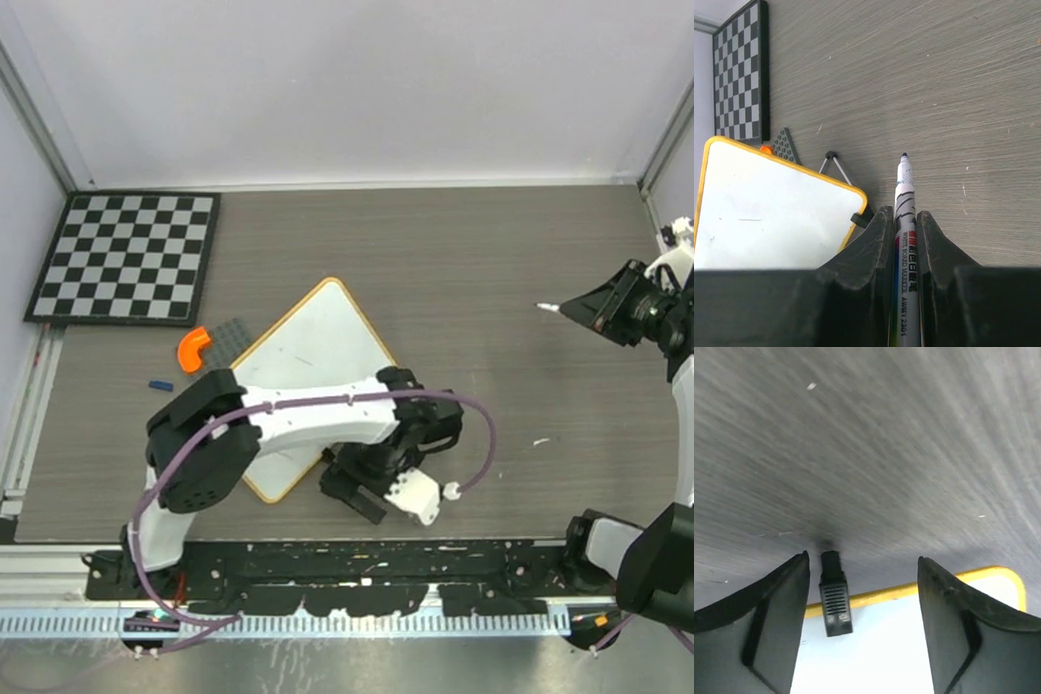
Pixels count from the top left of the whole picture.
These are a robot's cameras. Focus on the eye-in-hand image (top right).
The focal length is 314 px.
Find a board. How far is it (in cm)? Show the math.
Location: (769, 210)
Opposite edges: (696, 202), (854, 223)
Apparent span = sqrt((854 - 696)^2 + (223 - 202)^2) = 159 px
Actual span ≈ 21.2 cm
Distance from the camera = focal length * actual span / apparent span = 314 * 21.2 / 159 = 41.9 cm
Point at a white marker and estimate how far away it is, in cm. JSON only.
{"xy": [904, 181], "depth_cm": 16.0}
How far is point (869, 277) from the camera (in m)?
0.070
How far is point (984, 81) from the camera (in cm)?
34.3
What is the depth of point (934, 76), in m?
0.387
